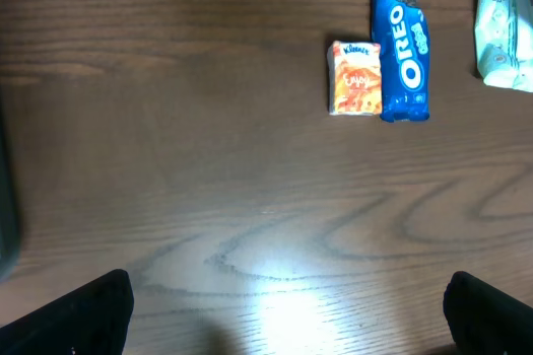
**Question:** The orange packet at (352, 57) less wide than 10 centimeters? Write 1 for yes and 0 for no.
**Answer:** 1

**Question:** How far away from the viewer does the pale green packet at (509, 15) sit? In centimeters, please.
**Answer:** 37.7 centimeters.

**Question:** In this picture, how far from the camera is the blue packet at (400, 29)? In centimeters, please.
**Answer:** 33.9 centimeters.

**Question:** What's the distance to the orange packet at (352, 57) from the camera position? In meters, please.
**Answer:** 0.337 meters.

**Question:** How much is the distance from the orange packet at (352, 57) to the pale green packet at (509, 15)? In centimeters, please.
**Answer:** 20.4 centimeters.

